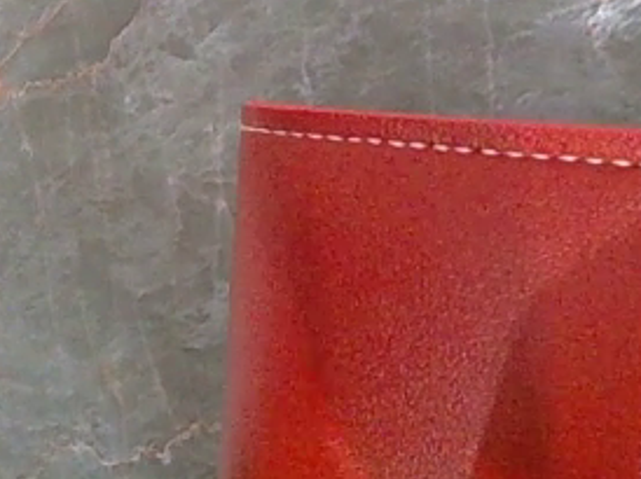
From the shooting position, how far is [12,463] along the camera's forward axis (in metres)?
0.205

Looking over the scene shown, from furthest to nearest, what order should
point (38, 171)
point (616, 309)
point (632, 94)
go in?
1. point (38, 171)
2. point (632, 94)
3. point (616, 309)

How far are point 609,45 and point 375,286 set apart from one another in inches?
1.62

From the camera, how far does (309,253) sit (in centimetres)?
11.2

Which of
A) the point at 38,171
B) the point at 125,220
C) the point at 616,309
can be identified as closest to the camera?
the point at 616,309

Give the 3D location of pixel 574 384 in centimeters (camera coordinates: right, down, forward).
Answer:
(2.5, 1.4, 8.9)

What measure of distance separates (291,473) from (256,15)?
0.076m

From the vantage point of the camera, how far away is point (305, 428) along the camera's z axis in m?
0.115

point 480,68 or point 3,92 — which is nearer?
point 480,68

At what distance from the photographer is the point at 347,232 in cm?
10.8

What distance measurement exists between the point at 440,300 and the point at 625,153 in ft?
0.086

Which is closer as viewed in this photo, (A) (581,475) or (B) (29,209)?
(A) (581,475)

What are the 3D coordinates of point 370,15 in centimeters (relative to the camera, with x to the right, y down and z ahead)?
(0.8, -3.3, 13.6)

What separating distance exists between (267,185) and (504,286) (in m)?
0.037

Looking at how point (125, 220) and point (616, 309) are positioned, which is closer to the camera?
point (616, 309)

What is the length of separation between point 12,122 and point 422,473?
139mm

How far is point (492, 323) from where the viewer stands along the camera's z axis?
9.5 centimetres

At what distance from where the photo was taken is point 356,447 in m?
0.109

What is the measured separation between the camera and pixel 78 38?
18.9cm

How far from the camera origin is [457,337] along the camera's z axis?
9.8 cm

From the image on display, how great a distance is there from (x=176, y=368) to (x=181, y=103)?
0.154ft

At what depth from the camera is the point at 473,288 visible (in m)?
0.096

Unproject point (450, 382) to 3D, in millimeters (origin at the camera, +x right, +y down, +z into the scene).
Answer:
(14, 16, 99)
